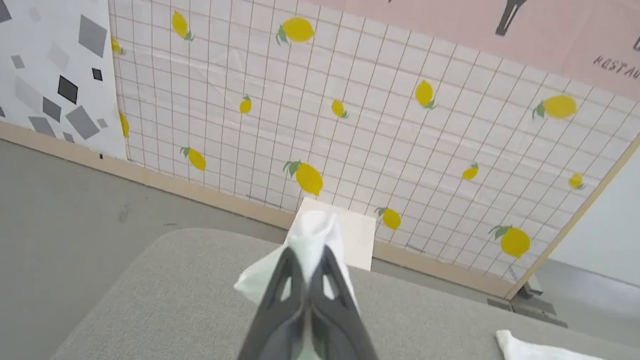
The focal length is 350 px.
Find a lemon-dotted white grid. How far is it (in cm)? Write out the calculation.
Pixel: (392, 153)
Endpoints: (124, 52), (588, 195)
Apparent size = sqrt((588 - 124)^2 + (195 - 52)^2) = 486 px
True size ≈ 123.3 cm
Distance = focal length * true size / apparent size = 350 * 123.3 / 486 = 88.8 cm
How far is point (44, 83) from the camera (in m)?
1.032
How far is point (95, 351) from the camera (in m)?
0.359
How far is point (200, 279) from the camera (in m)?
0.456
